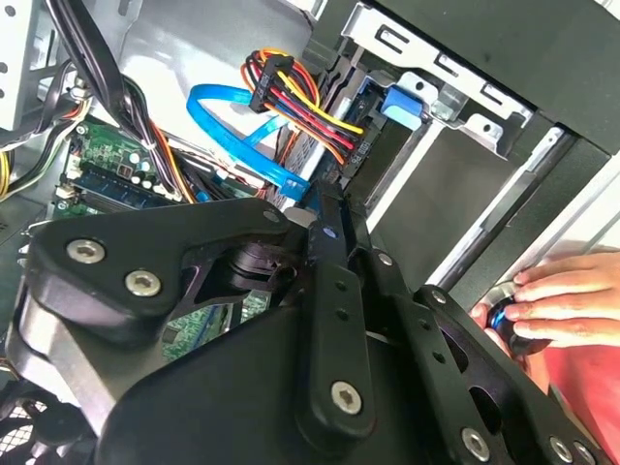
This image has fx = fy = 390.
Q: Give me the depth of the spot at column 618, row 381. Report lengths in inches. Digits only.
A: 20
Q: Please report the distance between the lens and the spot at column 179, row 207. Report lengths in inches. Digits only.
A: 4
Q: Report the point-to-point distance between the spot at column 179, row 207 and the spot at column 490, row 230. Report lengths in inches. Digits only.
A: 6
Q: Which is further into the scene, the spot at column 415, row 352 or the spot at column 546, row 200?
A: spot at column 546, row 200
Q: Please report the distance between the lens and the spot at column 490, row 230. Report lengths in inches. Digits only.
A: 7
